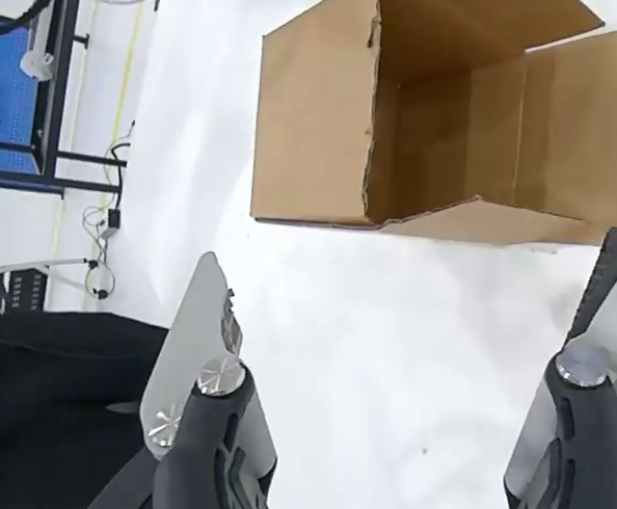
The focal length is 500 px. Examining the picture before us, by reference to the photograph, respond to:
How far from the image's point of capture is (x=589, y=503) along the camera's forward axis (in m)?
0.061

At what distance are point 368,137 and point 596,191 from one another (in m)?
0.088

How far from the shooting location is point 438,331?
0.235 meters

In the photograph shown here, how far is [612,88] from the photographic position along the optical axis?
0.163 meters

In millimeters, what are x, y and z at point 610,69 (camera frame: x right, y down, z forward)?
(107, -68, 164)

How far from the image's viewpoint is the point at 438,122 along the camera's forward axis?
23.2 cm

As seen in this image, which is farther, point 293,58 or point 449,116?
point 449,116

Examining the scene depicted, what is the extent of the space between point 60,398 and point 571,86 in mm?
803

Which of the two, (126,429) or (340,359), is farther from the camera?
(126,429)

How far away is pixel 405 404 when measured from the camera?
0.253 metres

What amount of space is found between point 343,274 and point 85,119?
12.013 ft

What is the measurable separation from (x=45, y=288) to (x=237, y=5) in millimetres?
3201

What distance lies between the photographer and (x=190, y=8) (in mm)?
551

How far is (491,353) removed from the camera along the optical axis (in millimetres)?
207

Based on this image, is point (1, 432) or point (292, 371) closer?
point (292, 371)

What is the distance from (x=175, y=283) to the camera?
1.807ft

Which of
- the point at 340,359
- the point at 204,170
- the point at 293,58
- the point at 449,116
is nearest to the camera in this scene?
the point at 293,58

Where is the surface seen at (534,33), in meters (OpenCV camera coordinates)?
(0.084, -0.085, 0.179)

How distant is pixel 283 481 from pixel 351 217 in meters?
0.257

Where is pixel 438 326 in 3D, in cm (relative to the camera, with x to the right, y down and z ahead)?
(5.8, 3.7, 23.5)

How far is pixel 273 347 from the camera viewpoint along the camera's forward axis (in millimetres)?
372

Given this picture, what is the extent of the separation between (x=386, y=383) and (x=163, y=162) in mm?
430

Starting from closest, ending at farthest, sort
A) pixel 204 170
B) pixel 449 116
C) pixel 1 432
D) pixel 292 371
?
1. pixel 449 116
2. pixel 292 371
3. pixel 204 170
4. pixel 1 432
